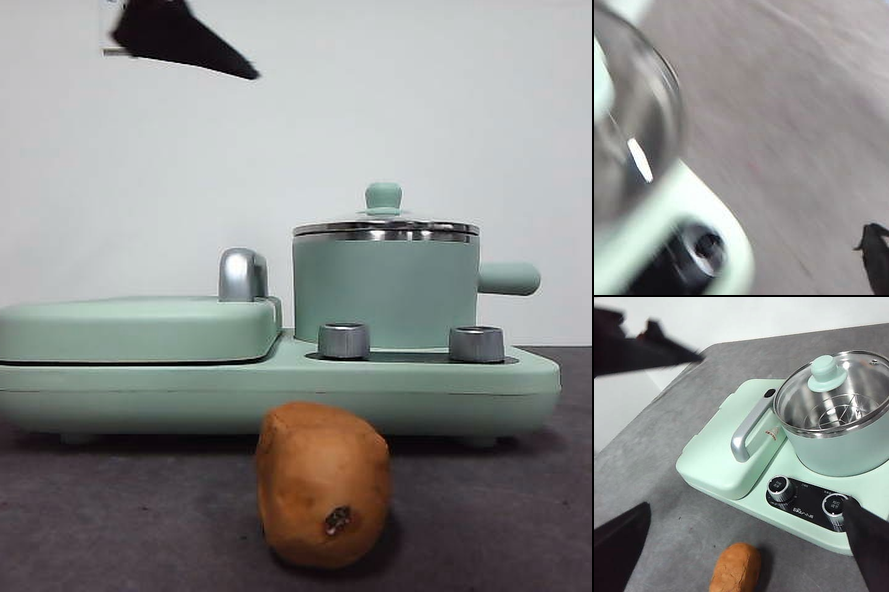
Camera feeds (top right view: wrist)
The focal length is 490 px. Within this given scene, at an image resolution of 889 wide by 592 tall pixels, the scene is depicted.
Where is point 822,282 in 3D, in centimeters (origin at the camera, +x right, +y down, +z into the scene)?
(7.7, 12.9, 48.3)

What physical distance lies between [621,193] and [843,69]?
1.529 ft

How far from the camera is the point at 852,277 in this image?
0.504m

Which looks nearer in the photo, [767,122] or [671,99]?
[671,99]

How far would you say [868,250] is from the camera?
0.121 m

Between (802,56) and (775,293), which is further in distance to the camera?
(802,56)

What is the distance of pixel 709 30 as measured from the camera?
57.9 cm

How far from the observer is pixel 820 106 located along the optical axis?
1.999 ft

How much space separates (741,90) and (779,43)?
4.53 inches

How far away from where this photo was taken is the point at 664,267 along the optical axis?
347 mm

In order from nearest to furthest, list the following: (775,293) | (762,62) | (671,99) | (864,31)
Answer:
1. (671,99)
2. (775,293)
3. (762,62)
4. (864,31)

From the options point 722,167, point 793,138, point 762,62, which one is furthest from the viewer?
point 762,62

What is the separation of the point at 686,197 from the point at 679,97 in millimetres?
101

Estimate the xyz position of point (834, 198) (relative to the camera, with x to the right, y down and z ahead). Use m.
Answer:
(0.101, 0.055, 0.544)

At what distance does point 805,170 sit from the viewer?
543mm

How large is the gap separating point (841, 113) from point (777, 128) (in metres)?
0.110

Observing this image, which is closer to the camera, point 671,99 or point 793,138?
point 671,99

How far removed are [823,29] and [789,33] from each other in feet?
0.224

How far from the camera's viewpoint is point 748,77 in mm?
572

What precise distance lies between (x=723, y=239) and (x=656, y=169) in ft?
0.346

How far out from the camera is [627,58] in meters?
0.313

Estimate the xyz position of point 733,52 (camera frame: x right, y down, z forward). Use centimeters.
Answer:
(-1.0, -11.4, 58.1)

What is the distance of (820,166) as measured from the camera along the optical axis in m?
0.558
